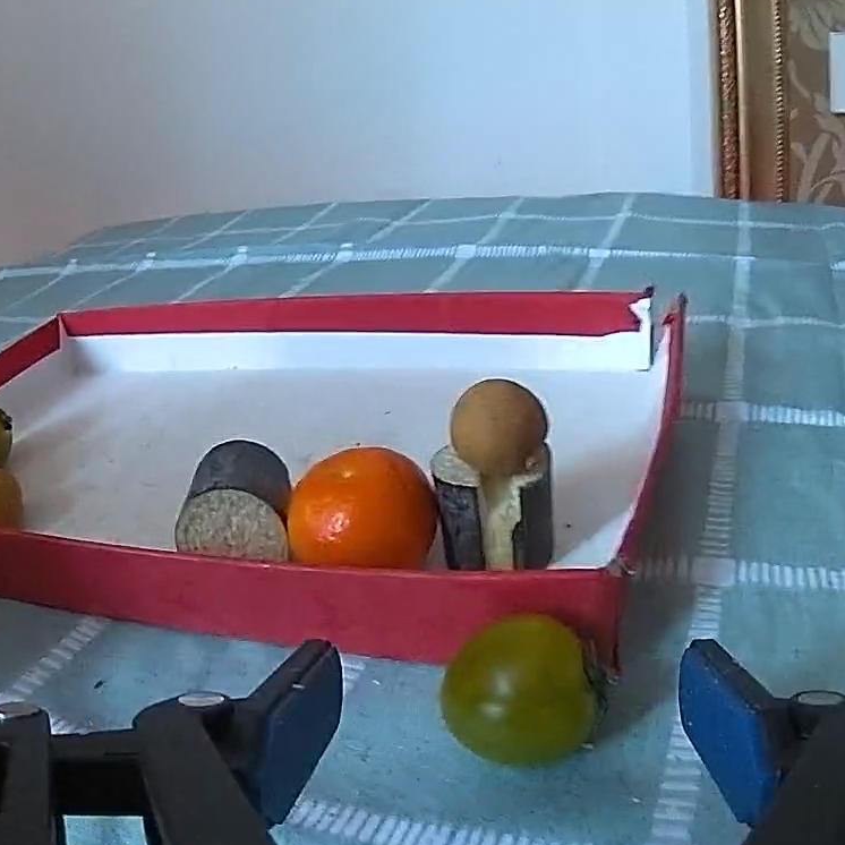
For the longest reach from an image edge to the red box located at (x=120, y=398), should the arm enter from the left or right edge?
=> right
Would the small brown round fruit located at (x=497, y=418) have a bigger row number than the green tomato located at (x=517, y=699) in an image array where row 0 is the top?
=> no
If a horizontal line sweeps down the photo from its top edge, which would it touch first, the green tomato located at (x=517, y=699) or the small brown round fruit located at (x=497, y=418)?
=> the small brown round fruit
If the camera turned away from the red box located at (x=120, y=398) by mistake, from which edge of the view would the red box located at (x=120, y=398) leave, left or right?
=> left
